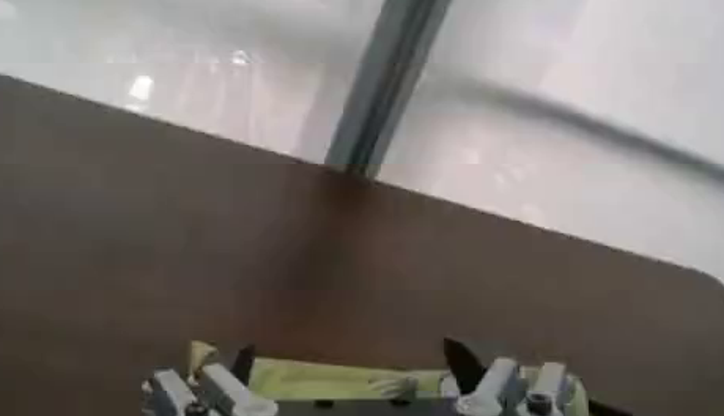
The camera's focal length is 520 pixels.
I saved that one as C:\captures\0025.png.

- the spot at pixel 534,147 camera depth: 38 inches
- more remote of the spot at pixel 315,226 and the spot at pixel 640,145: the spot at pixel 640,145
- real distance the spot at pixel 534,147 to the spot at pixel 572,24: 8 inches
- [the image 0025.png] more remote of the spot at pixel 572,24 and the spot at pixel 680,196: the spot at pixel 680,196
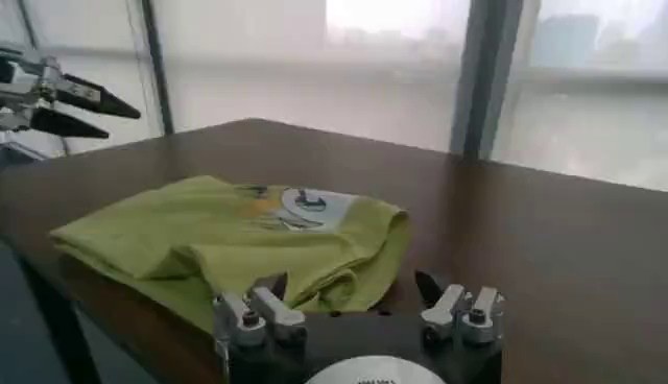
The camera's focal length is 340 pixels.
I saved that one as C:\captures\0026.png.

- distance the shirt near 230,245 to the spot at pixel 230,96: 41 inches
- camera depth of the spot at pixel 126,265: 11 inches
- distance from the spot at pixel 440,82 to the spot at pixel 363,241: 25 inches
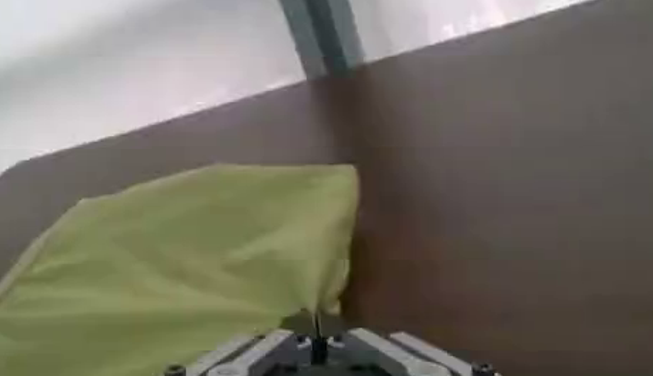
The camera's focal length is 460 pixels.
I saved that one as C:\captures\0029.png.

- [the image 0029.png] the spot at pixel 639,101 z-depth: 12 inches
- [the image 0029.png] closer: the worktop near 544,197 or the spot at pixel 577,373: the spot at pixel 577,373
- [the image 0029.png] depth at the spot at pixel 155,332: 9 inches
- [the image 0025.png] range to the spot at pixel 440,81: 35 inches
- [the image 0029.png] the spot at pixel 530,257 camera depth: 9 inches
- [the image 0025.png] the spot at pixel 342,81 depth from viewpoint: 34 inches
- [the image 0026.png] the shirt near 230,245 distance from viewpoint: 11 inches
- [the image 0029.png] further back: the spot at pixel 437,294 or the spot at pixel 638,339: the spot at pixel 437,294
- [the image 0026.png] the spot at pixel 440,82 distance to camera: 32 inches
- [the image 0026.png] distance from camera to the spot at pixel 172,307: 10 inches
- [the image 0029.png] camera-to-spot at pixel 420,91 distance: 18 inches
